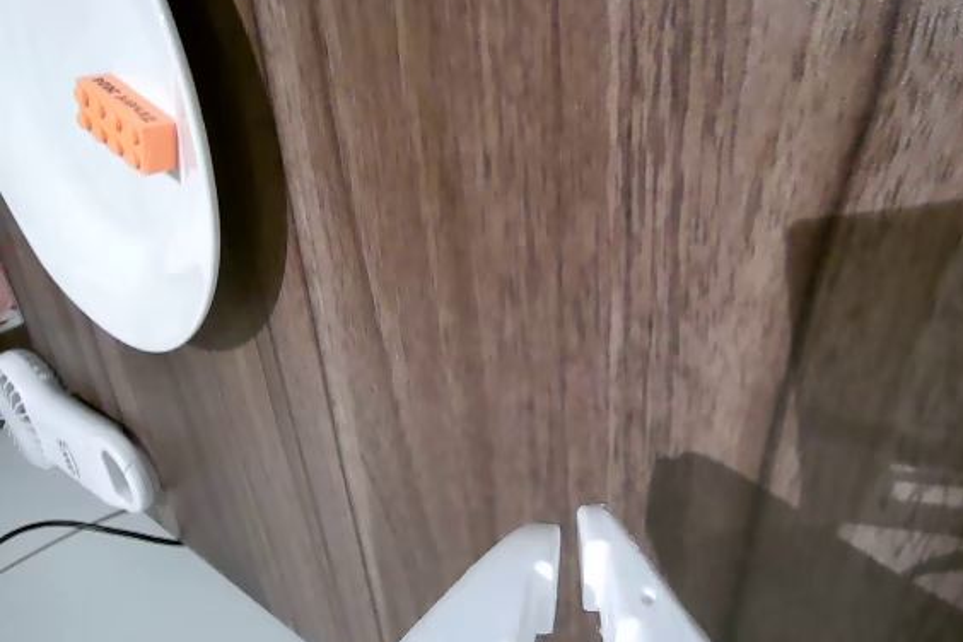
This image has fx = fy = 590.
To reach the lego block near (123, 120), which vertical direction in the picture must the plate near (127, 239) travel?
Up.
With an aperture of 50 millimetres, is the gripper wide enough for the lego block near (123, 120)? (Y/N)
Y.
